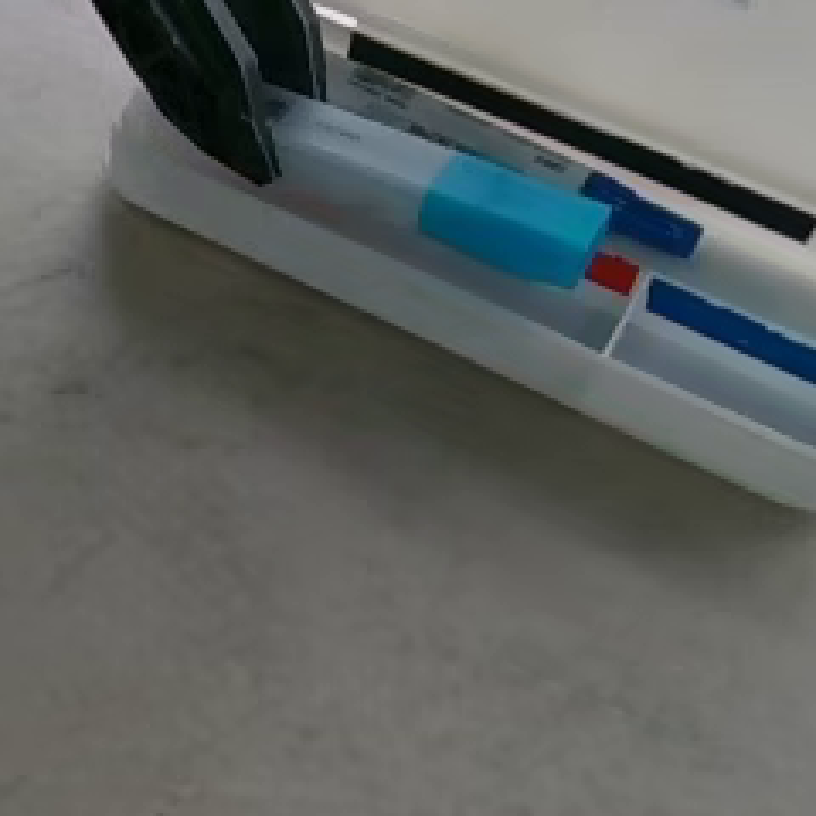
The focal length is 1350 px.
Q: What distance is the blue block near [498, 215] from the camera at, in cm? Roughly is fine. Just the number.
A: 29
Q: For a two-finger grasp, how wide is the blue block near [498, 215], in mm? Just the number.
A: 21
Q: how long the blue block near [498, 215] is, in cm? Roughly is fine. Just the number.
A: 4
